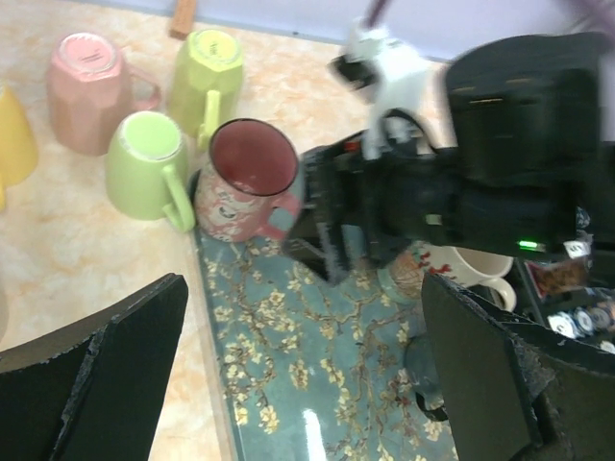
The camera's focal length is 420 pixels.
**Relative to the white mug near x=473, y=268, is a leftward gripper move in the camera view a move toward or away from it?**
away from

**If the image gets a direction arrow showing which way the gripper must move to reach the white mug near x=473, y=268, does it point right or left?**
right

